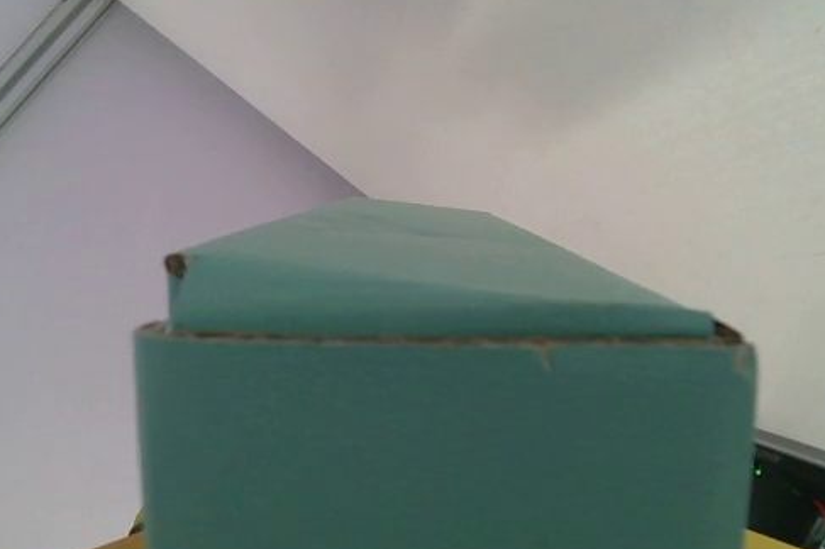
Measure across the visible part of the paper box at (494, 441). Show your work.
Physical size: about 4.5 cm
Opposite edges: (139, 441), (751, 441)
Apparent size = 751 - 139 = 612 px
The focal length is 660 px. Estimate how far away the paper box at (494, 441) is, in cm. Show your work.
Depth = focal length * physical size / apparent size = 660 * 4.5 / 612 = 4.9 cm
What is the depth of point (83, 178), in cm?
67.2
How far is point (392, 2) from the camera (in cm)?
27.8
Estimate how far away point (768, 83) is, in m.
0.17
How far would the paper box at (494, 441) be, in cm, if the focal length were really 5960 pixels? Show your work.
Depth = focal length * physical size / apparent size = 5960 * 4.5 / 612 = 43.8 cm
